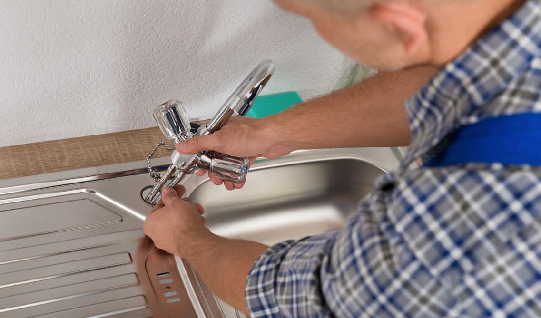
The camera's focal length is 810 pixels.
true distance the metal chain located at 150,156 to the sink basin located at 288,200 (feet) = 0.9
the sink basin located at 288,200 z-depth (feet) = 4.7
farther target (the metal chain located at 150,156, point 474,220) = metal chain located at 150,156
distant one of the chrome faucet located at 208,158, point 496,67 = chrome faucet located at 208,158
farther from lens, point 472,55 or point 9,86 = point 9,86
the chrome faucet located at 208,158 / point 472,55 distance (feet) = 1.7
